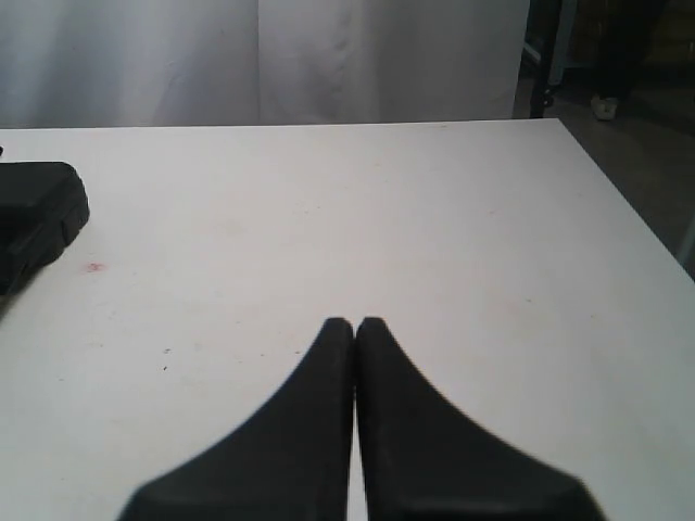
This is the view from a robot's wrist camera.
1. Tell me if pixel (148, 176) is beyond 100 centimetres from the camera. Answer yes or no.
No
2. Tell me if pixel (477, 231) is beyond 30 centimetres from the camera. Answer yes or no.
Yes
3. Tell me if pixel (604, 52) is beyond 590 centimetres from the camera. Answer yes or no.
No
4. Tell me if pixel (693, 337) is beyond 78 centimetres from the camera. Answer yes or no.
No
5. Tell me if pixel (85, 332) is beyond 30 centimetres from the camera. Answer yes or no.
Yes
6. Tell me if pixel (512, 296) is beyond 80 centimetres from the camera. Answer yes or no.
No
